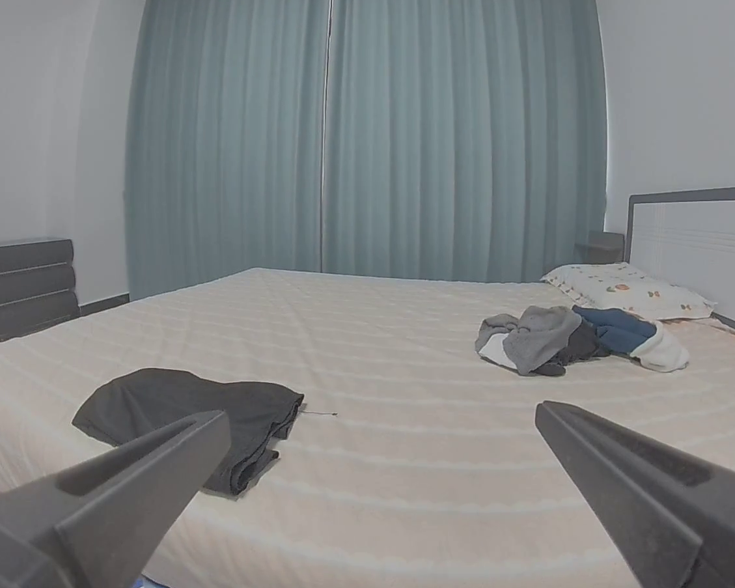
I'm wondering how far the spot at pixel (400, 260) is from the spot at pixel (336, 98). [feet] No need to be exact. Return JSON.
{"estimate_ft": 3}
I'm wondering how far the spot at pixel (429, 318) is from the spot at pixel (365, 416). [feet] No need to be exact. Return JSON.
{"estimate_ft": 2}
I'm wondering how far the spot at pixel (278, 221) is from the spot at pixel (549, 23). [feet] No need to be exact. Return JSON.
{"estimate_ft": 7}
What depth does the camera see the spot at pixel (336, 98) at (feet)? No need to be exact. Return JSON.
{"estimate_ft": 6}
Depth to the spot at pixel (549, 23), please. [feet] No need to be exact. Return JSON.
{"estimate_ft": 5}
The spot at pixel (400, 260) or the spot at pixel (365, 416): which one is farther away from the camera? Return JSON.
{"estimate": "spot at pixel (400, 260)"}
